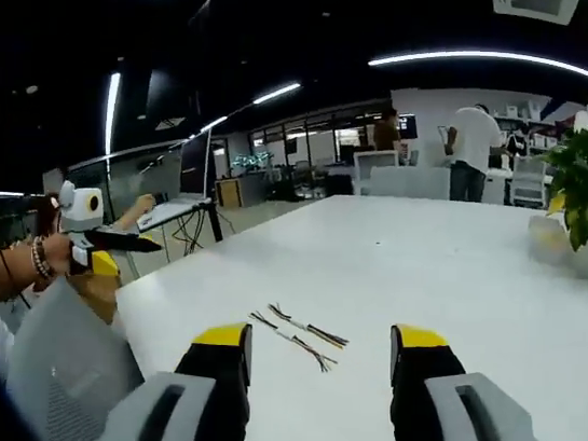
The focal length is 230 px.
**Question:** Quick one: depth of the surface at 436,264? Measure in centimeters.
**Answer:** About 41 cm.

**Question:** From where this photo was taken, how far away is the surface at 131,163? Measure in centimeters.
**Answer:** I'd say 435 cm.

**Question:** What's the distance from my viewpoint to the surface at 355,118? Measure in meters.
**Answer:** Maybe 4.76 m.

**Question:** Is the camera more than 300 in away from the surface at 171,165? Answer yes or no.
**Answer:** no

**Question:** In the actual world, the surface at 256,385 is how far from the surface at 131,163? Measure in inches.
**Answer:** I'd say 232 in.

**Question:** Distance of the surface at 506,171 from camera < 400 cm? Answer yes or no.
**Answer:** yes

